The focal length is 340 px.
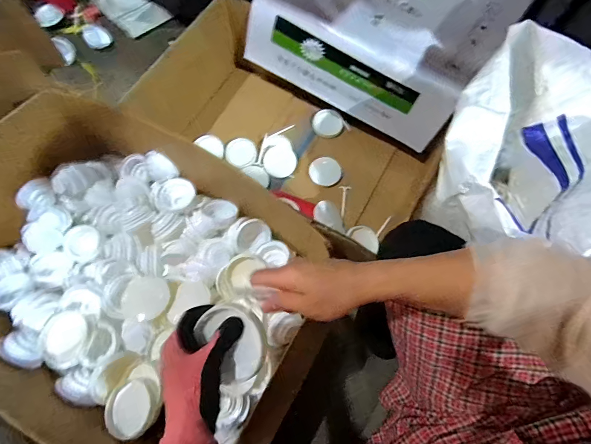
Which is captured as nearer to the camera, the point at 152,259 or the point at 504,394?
the point at 504,394

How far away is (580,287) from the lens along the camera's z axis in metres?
0.29

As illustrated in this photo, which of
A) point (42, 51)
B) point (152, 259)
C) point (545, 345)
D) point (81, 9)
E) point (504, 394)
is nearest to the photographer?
point (545, 345)

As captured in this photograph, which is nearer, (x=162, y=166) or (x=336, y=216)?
(x=162, y=166)

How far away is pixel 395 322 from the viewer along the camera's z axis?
0.47 metres

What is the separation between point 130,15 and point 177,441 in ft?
4.37

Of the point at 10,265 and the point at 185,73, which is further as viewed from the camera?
the point at 185,73

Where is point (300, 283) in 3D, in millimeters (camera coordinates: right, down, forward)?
(5, 61, 335)

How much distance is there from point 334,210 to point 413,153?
306 millimetres

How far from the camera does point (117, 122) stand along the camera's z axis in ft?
2.51

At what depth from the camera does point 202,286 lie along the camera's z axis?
69.3cm

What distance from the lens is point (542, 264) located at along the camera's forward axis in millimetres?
302

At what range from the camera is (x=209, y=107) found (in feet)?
3.25

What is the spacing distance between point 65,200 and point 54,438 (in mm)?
511

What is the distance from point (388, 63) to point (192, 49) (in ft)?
1.66

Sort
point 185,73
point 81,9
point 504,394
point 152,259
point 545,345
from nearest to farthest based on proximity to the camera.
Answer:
point 545,345 < point 504,394 < point 152,259 < point 185,73 < point 81,9

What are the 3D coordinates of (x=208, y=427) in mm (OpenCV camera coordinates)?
(-91, 214, 354)

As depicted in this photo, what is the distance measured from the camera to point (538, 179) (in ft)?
2.28

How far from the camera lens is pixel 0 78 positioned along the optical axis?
3.440 feet

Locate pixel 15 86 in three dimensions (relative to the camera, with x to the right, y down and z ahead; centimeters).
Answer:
(-90.9, -44.0, 107.4)

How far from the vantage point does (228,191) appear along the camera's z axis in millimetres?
724

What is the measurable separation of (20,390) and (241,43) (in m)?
0.96

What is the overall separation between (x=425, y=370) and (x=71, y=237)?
30.44 inches
